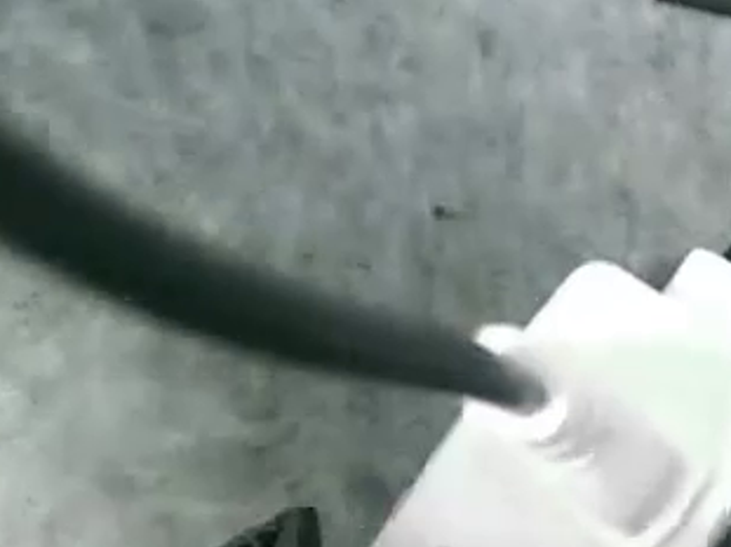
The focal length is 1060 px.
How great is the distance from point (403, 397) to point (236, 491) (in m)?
0.03

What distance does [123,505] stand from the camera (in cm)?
15.4

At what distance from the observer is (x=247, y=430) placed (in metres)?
0.15

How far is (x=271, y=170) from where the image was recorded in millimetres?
163

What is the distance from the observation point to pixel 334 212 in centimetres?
15.7

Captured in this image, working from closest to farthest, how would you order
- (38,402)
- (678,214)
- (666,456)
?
(666,456), (678,214), (38,402)

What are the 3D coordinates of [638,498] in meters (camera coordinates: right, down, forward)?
(0.029, 0.024, 0.111)

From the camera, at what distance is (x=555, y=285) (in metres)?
0.14

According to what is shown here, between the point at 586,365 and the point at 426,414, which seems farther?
the point at 426,414

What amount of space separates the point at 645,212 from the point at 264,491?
64 millimetres

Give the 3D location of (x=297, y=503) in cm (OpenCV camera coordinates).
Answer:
(-0.9, 3.2, 14.5)

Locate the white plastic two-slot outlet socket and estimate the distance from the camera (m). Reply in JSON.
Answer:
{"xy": [577, 494], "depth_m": 0.112}

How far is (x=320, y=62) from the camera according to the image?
163 millimetres

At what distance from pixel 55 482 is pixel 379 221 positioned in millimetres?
63

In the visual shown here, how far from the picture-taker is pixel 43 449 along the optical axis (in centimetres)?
16.2

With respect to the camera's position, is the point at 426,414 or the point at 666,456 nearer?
the point at 666,456

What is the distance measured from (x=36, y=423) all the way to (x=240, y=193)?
4.8 centimetres

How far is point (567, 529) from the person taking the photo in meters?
0.11
